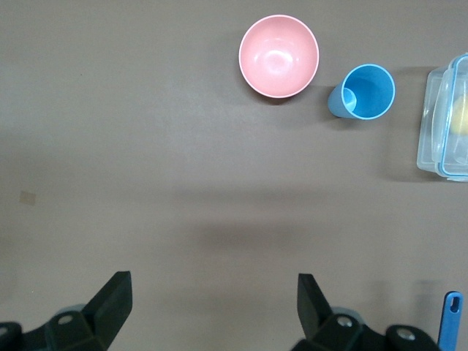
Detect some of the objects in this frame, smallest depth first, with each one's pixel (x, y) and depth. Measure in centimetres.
- clear plastic container: [443, 143], 47.1 cm
- blue cup: [367, 92], 49.3 cm
- blue handled utensil: [453, 305], 49.7 cm
- pink bowl: [278, 56], 51.2 cm

